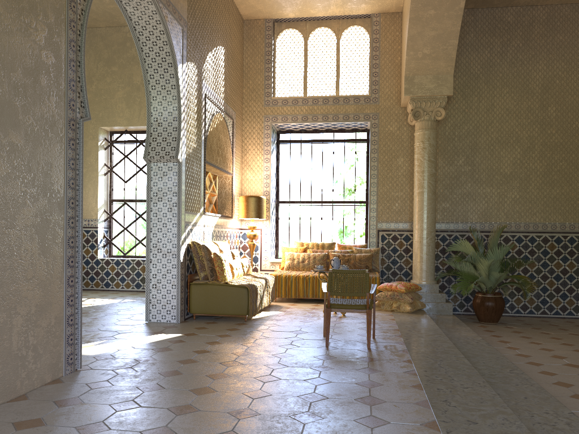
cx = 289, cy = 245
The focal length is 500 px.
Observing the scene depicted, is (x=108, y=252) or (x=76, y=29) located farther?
(x=108, y=252)

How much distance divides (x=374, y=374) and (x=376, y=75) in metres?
10.1

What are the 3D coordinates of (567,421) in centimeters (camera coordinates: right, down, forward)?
(289, 183, 520)

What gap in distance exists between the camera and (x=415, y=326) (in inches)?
383

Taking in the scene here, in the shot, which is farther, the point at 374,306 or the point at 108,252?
the point at 108,252

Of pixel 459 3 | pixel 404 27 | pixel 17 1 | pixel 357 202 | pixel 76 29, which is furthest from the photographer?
pixel 357 202

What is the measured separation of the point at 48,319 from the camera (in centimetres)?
564

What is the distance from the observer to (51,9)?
5.61 meters

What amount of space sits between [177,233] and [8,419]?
17.7ft

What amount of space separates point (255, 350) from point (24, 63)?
469cm

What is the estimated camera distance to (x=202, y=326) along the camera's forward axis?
940 centimetres

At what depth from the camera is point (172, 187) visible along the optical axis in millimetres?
9646

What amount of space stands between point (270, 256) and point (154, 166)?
5614mm

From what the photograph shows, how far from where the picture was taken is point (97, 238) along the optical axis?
50.0 feet

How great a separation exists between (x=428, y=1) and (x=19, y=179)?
32.3 ft

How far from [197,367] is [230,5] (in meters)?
10.2

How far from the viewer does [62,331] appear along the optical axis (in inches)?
233

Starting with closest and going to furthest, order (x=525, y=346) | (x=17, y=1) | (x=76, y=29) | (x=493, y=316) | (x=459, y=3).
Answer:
(x=17, y=1), (x=76, y=29), (x=525, y=346), (x=459, y=3), (x=493, y=316)

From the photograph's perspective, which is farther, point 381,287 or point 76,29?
point 381,287

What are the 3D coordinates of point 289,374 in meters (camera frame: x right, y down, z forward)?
(0.00, 1.59, 6.13)

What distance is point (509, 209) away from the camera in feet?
44.3

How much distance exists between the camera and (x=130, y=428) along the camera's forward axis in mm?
4362

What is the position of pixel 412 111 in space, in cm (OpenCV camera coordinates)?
(315, -344, 1284)
